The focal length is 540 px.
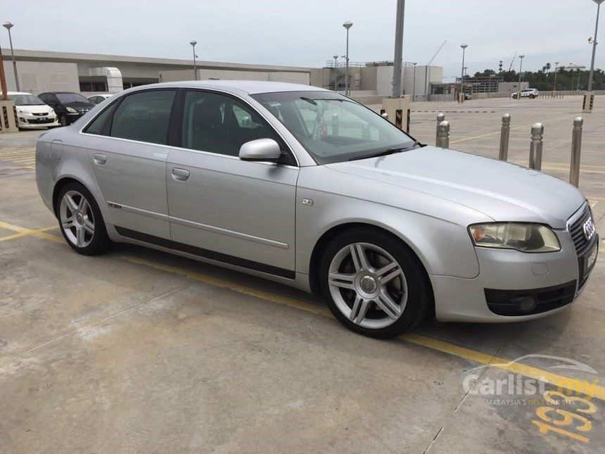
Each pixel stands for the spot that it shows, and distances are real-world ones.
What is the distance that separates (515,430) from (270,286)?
7.35 ft

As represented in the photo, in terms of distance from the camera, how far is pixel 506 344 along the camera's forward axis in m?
3.34

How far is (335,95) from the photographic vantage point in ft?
15.4

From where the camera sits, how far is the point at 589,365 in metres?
3.08

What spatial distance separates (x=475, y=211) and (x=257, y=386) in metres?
1.53

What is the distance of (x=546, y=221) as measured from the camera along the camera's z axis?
304 centimetres

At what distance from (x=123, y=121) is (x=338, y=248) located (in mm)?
2438

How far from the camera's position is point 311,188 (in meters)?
3.46

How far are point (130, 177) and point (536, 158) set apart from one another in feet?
16.5

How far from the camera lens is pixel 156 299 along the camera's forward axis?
13.3 ft

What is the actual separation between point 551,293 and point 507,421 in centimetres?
85

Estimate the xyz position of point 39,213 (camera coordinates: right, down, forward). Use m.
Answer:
(-3.37, -0.17, 6.89)

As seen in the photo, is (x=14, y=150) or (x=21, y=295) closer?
(x=21, y=295)

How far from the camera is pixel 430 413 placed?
8.70 ft

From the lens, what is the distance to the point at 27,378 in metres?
3.00

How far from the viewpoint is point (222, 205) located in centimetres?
388

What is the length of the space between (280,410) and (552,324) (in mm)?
2010

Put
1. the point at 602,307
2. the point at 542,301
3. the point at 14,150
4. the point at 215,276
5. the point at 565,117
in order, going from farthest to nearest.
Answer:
1. the point at 565,117
2. the point at 14,150
3. the point at 215,276
4. the point at 602,307
5. the point at 542,301

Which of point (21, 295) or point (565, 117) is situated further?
point (565, 117)

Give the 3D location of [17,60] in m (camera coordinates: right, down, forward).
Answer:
(-26.68, -15.53, 50.22)

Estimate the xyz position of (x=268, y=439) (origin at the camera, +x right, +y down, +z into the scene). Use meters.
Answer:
(-0.16, 0.98, 2.47)

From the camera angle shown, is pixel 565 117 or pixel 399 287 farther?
pixel 565 117

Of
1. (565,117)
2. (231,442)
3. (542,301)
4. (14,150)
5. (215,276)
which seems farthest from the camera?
(565,117)
